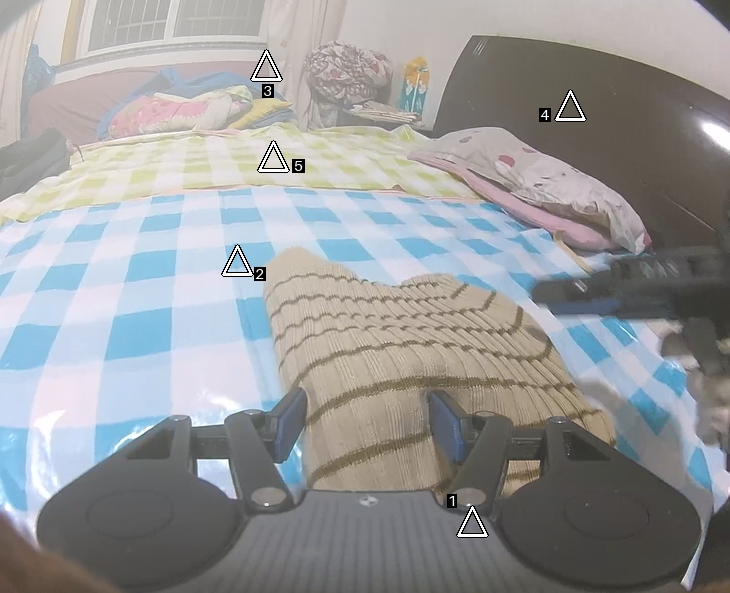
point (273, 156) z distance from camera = 71.2 cm
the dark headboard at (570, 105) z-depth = 85.4 cm
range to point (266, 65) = 158.4 cm
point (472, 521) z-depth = 5.2 cm
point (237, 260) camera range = 33.4 cm
